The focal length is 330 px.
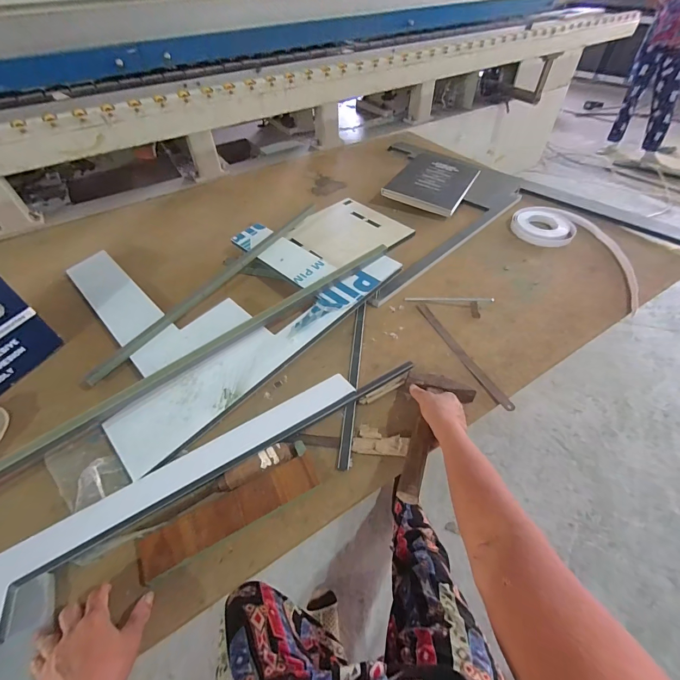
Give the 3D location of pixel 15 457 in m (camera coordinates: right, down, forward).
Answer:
(-0.487, 0.176, 0.501)

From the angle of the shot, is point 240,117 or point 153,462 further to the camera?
point 240,117

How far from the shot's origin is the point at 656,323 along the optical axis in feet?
5.172

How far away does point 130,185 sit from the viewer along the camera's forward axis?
51.97 inches

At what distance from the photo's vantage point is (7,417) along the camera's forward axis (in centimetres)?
63.8

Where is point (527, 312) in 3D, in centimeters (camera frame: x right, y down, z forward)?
(43.6, -6.4, 77.4)

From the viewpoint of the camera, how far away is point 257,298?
0.843m

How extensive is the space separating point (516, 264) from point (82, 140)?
1152mm

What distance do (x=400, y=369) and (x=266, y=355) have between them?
0.877ft

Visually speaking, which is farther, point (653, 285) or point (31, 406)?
point (653, 285)

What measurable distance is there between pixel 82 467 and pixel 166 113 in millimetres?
871

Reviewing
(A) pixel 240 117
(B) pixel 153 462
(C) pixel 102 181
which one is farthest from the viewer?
(C) pixel 102 181

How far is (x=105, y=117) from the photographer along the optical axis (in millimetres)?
828

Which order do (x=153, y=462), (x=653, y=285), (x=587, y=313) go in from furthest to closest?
(x=653, y=285)
(x=587, y=313)
(x=153, y=462)

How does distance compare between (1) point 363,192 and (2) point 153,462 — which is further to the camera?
(1) point 363,192

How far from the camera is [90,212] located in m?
1.188

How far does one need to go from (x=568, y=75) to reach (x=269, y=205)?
2.058m

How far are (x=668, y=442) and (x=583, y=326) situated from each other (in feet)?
2.942

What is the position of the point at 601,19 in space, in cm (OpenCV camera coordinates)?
(134.4, -164.2, 171.3)

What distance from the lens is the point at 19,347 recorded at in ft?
2.200

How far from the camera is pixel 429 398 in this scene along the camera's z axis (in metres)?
0.557

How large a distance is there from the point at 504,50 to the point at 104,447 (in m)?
1.927

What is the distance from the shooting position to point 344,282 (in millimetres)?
765
